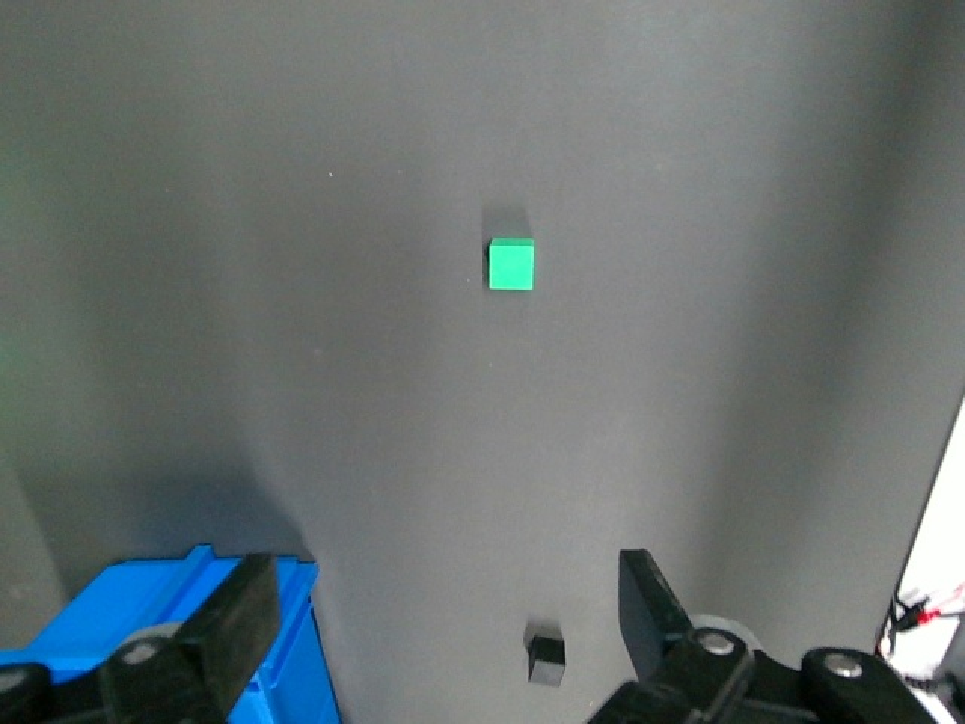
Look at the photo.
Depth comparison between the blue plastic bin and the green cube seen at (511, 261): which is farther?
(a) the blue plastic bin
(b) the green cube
(a) the blue plastic bin

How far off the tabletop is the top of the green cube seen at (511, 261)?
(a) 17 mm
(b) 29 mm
(b) 29 mm

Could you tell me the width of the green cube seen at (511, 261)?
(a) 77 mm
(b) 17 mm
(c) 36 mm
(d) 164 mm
(c) 36 mm

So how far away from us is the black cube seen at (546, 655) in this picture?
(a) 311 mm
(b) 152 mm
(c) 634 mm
(c) 634 mm

